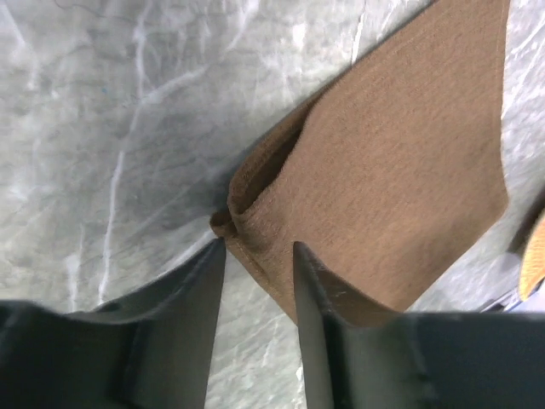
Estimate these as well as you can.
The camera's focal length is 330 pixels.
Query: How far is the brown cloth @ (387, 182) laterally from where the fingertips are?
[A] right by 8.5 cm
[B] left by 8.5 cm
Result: A
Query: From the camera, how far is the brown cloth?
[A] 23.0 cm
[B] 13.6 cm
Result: A
